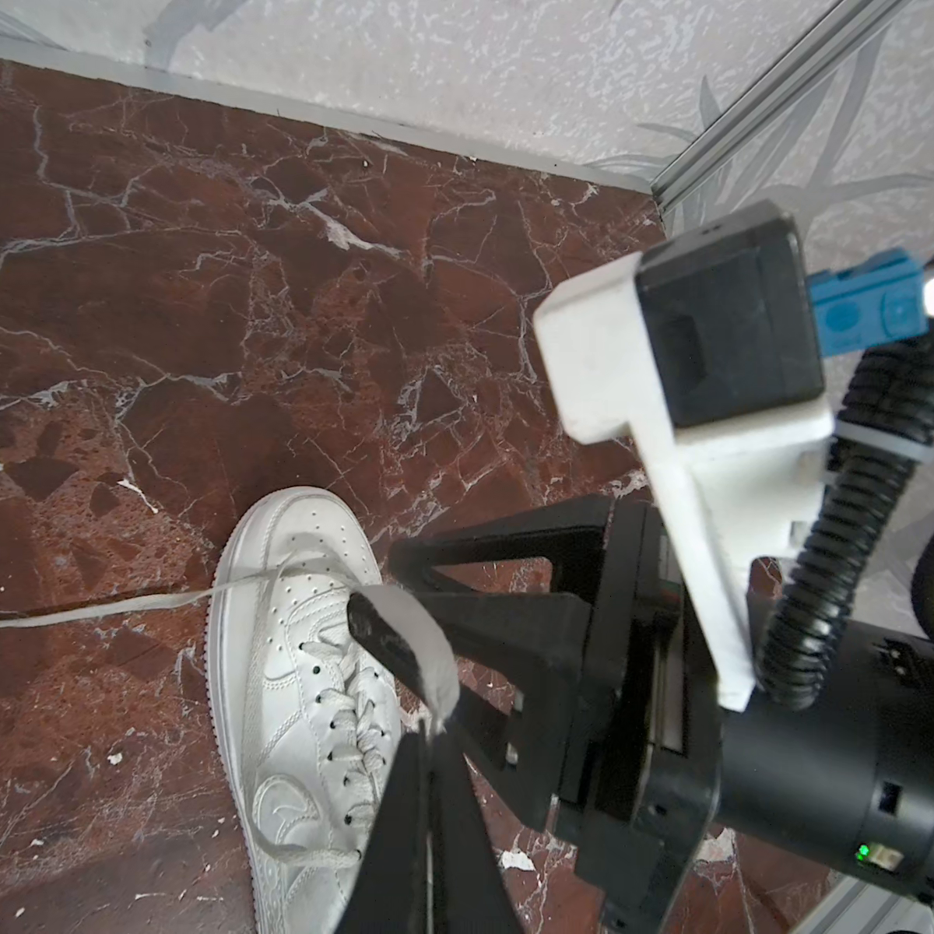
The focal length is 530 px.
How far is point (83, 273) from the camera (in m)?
0.332
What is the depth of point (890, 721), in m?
0.116
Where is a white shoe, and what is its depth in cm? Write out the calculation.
Location: (306, 718)
Edge pixels: (214, 724), (396, 698)
Size in the image = sqrt((396 - 214)**2 + (724 - 698)**2) = 184 px
Physical size ~ 9.8 cm
Distance = focal length * physical size / size in the image = 530 * 9.8 / 184 = 28.2 cm
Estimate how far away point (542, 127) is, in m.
0.579
